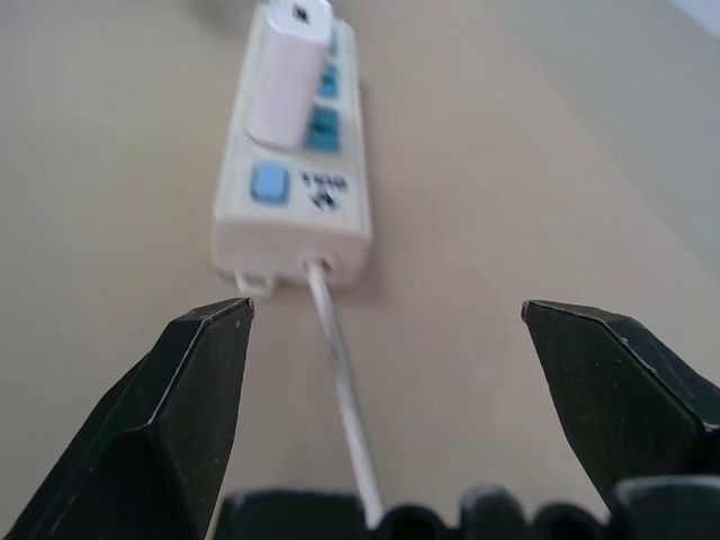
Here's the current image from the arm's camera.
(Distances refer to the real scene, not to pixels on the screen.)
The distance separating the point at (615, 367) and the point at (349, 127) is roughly 6.7 inches.
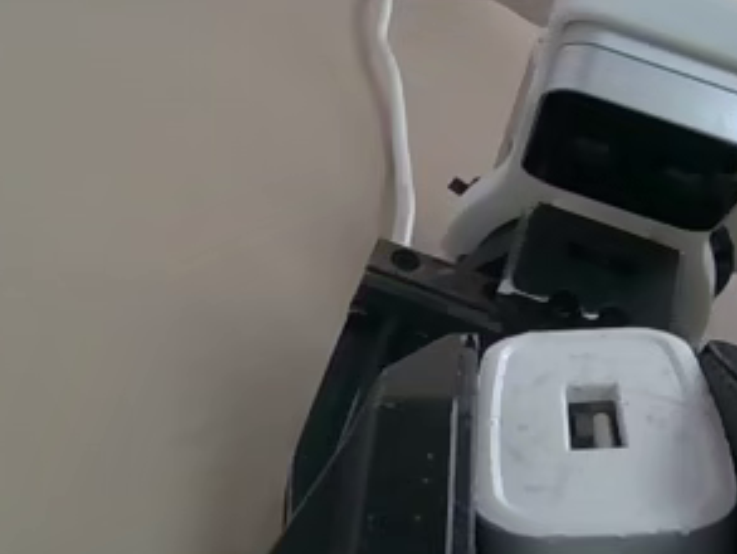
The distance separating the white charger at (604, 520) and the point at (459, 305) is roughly 4.9 inches.
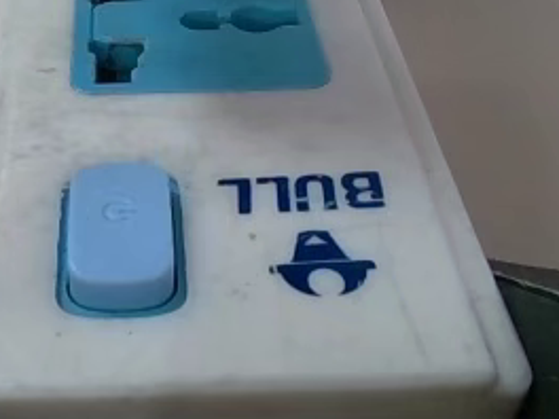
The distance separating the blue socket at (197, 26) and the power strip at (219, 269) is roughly 1.8 inches.
